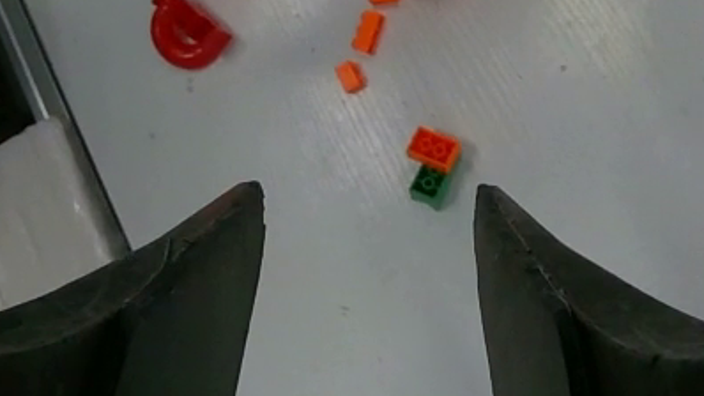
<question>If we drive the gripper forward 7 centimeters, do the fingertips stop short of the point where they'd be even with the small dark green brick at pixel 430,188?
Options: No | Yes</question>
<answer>Yes</answer>
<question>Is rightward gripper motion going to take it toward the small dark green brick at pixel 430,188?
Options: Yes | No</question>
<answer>Yes</answer>
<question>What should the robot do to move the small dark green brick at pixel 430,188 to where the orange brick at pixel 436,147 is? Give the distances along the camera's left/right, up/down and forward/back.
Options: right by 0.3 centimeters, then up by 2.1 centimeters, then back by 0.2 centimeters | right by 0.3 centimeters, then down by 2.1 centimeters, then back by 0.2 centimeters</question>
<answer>right by 0.3 centimeters, then up by 2.1 centimeters, then back by 0.2 centimeters</answer>
